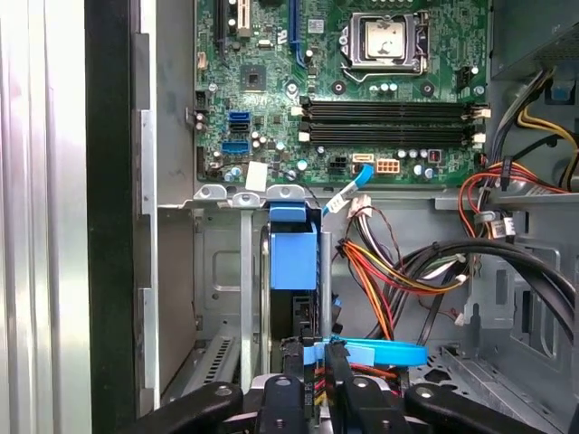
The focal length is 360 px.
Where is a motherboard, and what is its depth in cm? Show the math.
Location: (317, 89)
Edge pixels: (195, 93), (485, 93)
Size in the image = 485 - 195 = 290 px
Real size ≈ 24.5 cm
Distance = focal length · real size / size in the image = 360 · 24.5 / 290 = 30.4 cm
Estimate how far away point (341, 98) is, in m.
0.302
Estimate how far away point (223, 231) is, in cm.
32.0
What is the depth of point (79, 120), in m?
0.319
